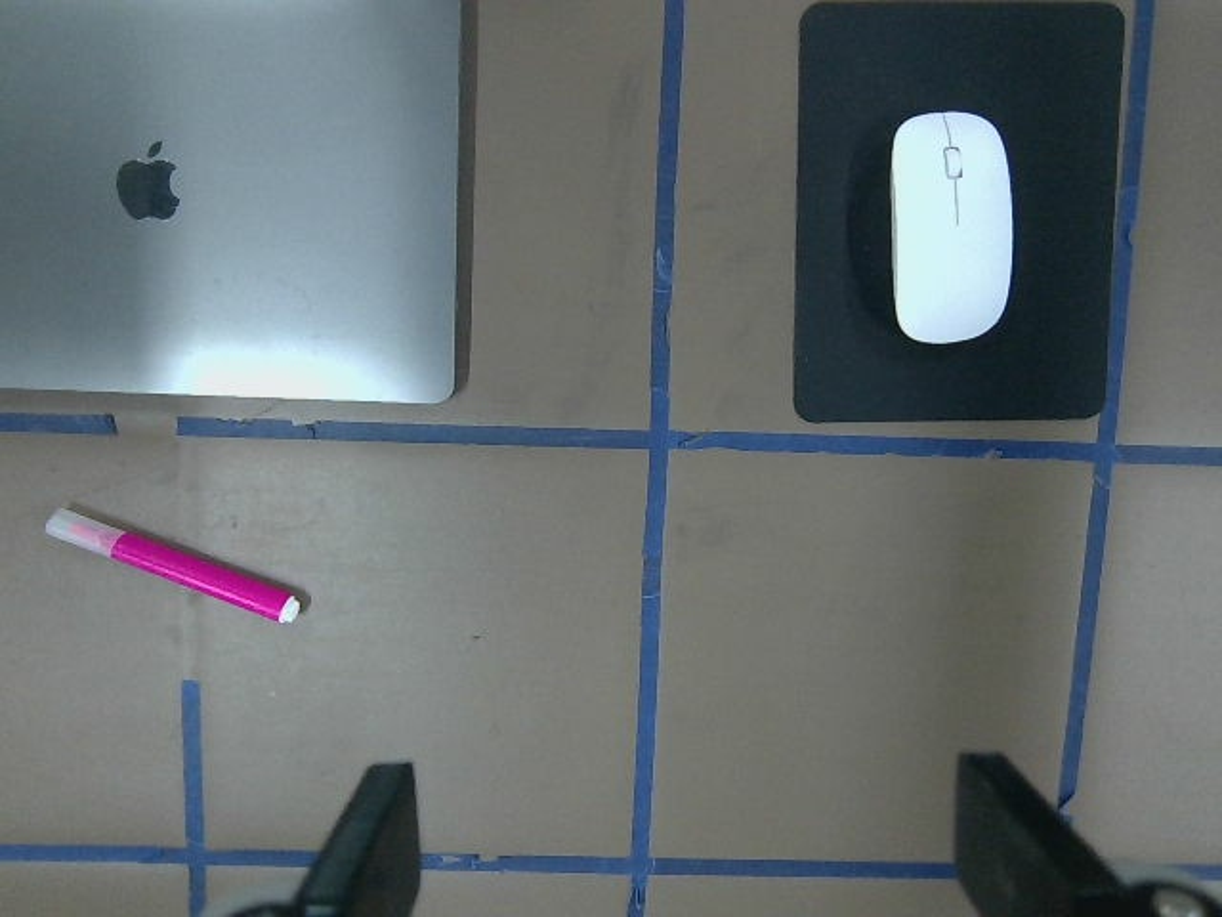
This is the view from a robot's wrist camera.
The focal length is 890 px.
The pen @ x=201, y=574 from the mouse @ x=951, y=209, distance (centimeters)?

42.0 cm

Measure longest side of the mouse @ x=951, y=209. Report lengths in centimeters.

11.3 cm

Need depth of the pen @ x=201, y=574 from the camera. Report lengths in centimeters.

46.1 cm

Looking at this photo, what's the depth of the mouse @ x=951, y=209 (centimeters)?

43.1 cm

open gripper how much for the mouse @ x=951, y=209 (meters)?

0.060 m

